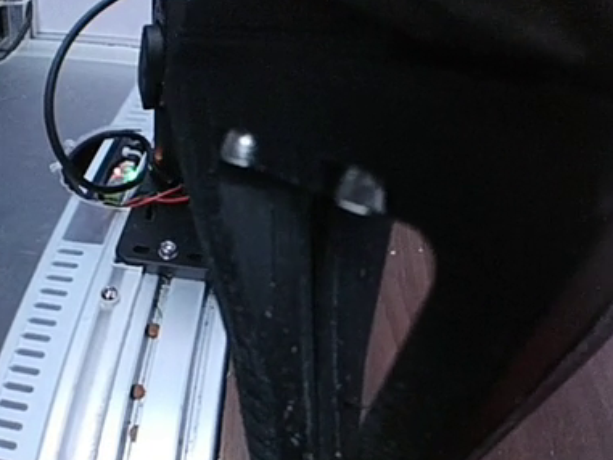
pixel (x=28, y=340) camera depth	0.280 meters
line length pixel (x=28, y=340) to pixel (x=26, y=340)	0.001 meters
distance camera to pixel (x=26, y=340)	0.279 meters
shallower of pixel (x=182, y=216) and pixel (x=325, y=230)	pixel (x=325, y=230)
